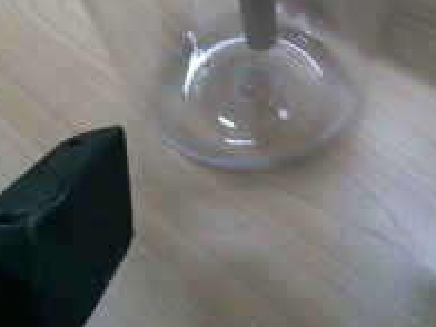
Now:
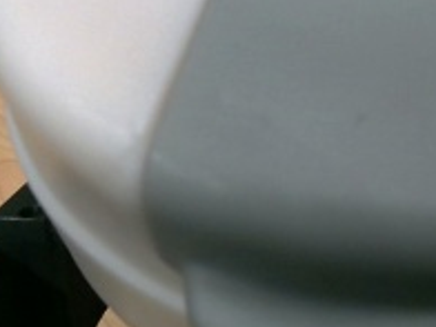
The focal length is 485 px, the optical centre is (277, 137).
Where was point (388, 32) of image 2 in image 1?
out of view
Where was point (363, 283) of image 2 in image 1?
out of view
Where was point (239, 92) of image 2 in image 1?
out of view
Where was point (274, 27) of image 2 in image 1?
out of view
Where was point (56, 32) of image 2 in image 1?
out of view
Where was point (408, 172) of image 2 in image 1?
out of view
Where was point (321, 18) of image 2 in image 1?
out of view
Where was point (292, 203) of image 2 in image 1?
out of view
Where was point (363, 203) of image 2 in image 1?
out of view
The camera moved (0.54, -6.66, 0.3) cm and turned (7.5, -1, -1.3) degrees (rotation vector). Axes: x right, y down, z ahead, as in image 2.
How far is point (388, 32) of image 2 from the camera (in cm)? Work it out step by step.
Match in image 1: out of view, so can't triangulate
Depth by eye ≈ 5.4 cm
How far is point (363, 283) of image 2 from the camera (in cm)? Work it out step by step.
Match in image 1: out of view, so can't triangulate
Depth by eye ≈ 4.5 cm
